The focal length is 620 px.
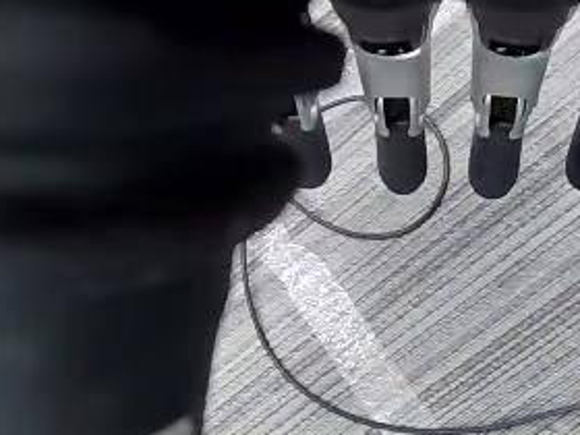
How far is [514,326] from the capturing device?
0.602 meters

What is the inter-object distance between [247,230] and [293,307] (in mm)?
671

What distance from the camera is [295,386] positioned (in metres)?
0.707

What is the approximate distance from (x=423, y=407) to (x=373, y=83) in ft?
1.789

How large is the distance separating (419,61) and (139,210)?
4.07 inches

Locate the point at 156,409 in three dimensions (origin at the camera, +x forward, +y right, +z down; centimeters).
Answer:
(6.7, -1.4, 2.0)

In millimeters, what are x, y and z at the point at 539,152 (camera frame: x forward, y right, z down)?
(623, 254, -68)

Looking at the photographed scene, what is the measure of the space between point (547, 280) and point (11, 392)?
605 mm

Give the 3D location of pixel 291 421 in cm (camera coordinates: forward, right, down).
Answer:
(70.0, 0.0, 23.2)

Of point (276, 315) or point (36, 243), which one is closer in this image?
point (36, 243)

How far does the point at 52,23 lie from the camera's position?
0.050 metres

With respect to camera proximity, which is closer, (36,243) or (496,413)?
(36,243)

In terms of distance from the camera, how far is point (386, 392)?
2.149 feet

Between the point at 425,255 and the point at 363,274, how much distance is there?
0.075 metres

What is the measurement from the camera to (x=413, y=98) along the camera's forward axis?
0.160 meters

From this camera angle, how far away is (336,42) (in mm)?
68

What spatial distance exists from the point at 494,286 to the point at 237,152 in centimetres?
60.4

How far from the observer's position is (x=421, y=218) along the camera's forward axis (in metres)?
0.675

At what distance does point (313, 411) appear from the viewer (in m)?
0.689

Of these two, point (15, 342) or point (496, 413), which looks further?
point (496, 413)

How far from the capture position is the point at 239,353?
750 mm
